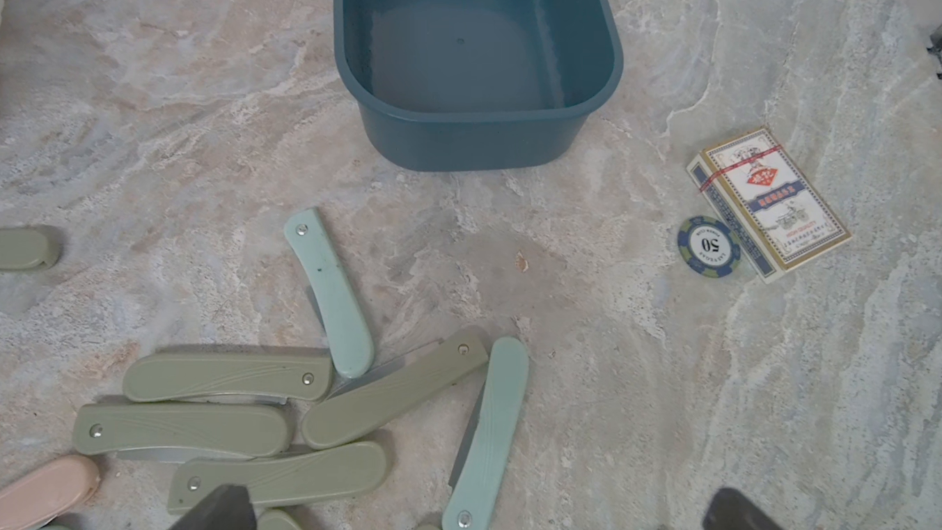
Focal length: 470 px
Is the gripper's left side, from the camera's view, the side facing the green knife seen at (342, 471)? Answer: yes
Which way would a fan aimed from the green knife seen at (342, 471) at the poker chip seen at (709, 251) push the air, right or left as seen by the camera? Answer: right
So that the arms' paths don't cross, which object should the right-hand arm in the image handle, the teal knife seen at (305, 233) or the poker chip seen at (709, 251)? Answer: the poker chip
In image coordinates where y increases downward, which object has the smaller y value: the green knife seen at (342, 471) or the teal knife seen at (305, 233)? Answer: the teal knife
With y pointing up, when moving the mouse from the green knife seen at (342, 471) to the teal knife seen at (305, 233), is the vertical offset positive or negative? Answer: positive
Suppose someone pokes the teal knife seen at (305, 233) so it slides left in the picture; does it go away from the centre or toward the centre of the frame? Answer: away from the centre
